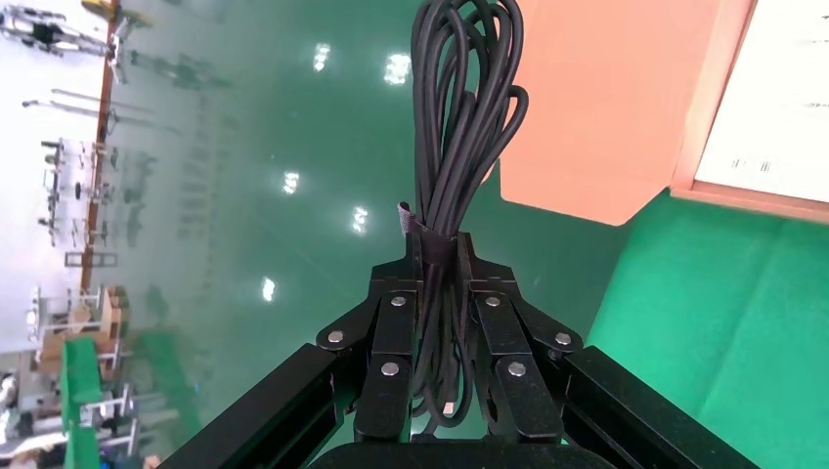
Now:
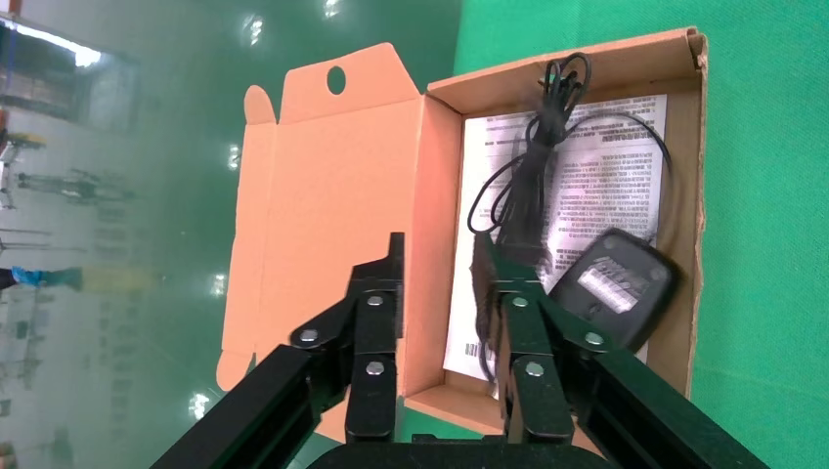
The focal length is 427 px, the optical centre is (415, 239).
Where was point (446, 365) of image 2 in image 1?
[698, 177]
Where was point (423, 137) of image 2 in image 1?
out of view
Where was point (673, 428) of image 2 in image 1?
on the gripper
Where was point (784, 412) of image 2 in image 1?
out of view
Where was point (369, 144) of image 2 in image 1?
out of view
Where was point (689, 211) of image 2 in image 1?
out of view
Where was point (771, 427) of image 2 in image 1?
out of view
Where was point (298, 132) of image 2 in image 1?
out of view
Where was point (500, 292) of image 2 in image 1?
on the gripper
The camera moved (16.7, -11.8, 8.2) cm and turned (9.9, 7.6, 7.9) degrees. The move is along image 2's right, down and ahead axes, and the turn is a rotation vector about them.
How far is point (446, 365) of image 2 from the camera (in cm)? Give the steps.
In image 1: (698, 177)
Lens distortion: small
Corrected for the turn = (698, 177) rotated by (-9.9, -7.6, -7.9) degrees = (614, 222)
Parallax in x = 614 − 446 = 168 px
Pixels from centre = 614 − 415 = 199 px
Depth = (focal length × move right − pixels from centre × move ahead) / parallax = (427 × 16.7 − 199 × 8.2) / 168 = (7130.9 − 1631.8) / 168 = 5499.1 / 168 = 32.7 cm
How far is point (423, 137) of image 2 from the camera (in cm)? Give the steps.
In image 1: out of view, so can't triangulate
Depth by eye ≈ 29.9 cm
